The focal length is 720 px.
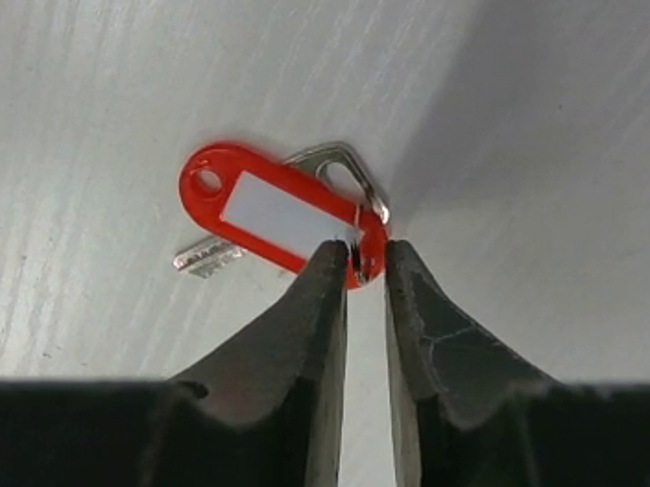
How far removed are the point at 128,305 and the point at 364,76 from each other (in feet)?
0.279

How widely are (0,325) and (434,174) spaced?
0.390ft

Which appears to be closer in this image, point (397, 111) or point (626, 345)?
point (397, 111)

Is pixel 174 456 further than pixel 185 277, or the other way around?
pixel 185 277

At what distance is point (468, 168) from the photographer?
149 mm

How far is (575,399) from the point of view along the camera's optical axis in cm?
3.3

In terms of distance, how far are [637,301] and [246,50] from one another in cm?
10.5

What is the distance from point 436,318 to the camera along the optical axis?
0.100m

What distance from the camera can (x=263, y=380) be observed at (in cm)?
8.0

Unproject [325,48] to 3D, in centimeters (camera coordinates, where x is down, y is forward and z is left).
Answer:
(-3.8, 13.8, 0.0)

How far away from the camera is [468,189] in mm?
152

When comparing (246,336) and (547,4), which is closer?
(246,336)

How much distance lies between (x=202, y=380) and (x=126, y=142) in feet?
0.293

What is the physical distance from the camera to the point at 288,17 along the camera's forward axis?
0.135 m

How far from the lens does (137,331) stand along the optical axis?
187 mm

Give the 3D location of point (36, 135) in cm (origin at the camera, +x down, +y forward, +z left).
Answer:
(-2.3, 15.8, 6.2)

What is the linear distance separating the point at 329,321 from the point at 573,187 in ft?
0.222

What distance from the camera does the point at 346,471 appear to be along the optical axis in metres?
0.210

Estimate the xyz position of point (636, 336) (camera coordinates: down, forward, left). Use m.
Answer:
(0.022, 0.170, -0.074)

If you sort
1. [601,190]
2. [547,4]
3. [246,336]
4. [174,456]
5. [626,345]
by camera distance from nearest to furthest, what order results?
[174,456] → [246,336] → [547,4] → [601,190] → [626,345]

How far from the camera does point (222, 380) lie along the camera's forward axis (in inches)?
3.13

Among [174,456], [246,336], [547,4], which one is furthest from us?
[547,4]

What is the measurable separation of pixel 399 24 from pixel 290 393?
8.3 centimetres
